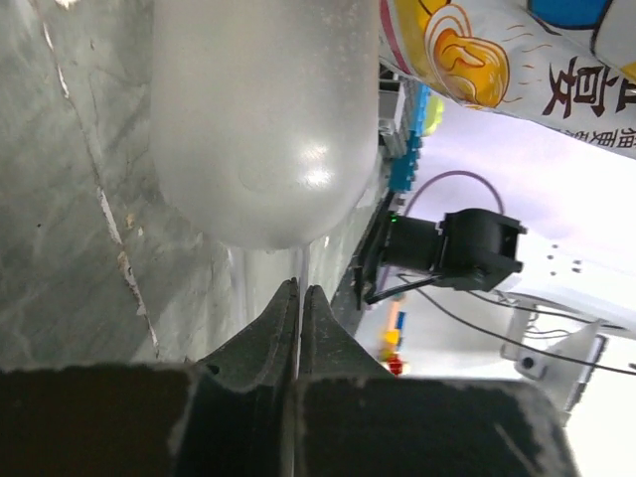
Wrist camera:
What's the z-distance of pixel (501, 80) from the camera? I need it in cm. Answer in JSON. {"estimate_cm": 16.9}
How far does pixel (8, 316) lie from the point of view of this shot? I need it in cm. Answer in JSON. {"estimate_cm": 9.1}
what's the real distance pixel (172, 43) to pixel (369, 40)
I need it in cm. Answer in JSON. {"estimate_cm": 4.9}
